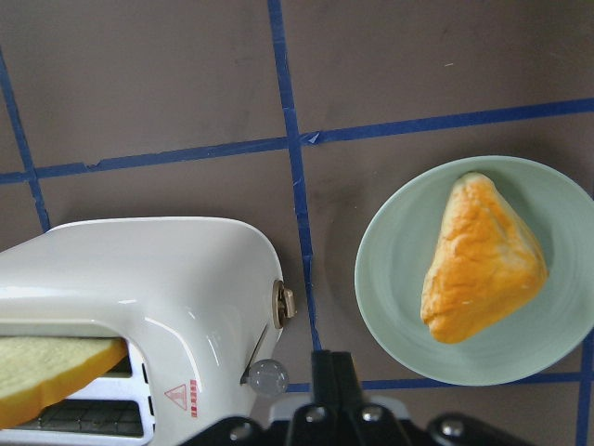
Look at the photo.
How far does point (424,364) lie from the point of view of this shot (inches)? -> 14.8
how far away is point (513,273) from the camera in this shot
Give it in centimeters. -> 31.6
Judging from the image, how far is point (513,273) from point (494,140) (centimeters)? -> 10.4
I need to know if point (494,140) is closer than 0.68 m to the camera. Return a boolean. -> True
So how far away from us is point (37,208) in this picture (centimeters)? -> 40.5
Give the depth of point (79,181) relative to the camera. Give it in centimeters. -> 39.2
